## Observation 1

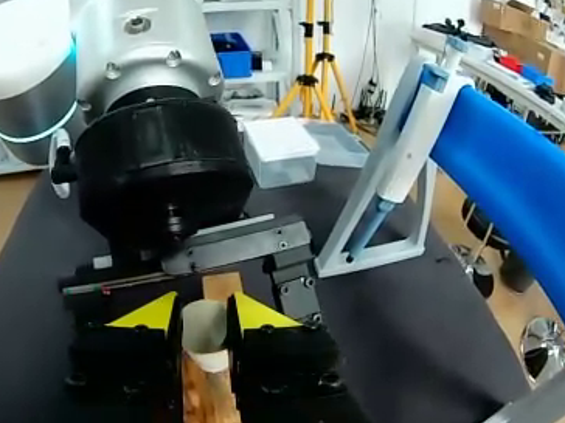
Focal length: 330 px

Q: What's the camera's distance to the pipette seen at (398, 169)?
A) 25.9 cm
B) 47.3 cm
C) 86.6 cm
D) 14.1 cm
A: A
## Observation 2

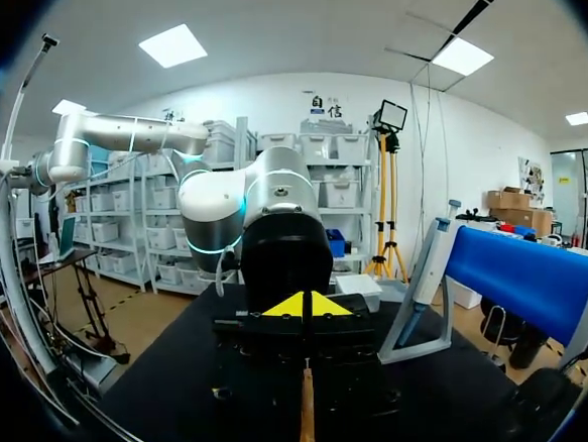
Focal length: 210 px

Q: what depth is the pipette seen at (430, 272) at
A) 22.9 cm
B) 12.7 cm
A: A
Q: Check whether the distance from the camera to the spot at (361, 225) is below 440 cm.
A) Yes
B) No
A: A
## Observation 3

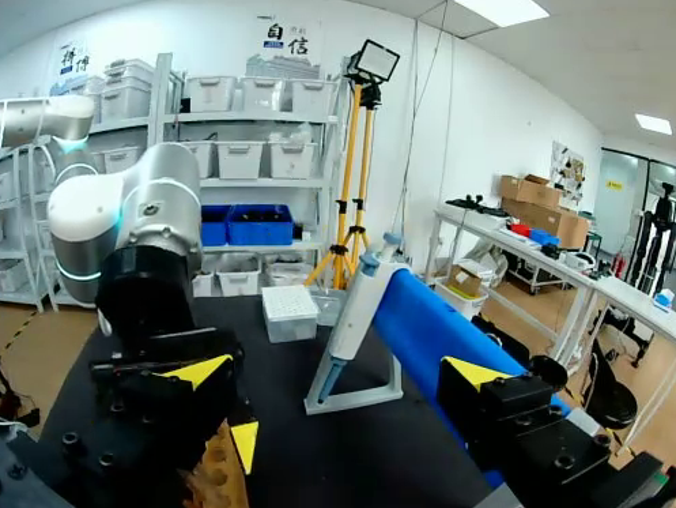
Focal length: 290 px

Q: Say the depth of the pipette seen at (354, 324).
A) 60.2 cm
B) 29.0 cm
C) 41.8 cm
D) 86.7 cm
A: B
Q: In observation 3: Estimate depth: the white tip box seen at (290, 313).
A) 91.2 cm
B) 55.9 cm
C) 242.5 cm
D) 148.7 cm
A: B
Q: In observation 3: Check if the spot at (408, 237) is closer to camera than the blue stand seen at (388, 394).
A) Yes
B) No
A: B
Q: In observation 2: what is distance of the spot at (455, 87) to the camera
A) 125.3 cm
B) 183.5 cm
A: B
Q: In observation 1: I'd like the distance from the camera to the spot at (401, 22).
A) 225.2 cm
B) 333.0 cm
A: A
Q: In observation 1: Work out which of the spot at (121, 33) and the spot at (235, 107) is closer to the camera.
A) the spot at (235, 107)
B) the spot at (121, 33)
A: B
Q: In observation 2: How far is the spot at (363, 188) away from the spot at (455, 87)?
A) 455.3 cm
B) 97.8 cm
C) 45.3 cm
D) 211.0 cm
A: D
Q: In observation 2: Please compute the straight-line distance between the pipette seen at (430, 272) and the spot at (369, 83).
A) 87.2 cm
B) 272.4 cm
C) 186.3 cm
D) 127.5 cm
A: B
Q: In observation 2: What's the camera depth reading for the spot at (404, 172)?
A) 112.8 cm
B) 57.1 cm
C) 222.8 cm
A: C
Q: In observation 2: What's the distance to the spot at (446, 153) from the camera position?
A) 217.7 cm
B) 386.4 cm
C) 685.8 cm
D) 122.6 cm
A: A
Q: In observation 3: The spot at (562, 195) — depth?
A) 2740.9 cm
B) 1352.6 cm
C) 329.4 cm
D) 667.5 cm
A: C
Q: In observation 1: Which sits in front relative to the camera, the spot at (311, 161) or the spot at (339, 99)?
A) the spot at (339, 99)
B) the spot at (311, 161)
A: B
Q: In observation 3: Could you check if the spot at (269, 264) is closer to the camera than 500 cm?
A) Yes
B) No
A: A
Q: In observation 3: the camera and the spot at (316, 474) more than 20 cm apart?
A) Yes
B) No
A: A
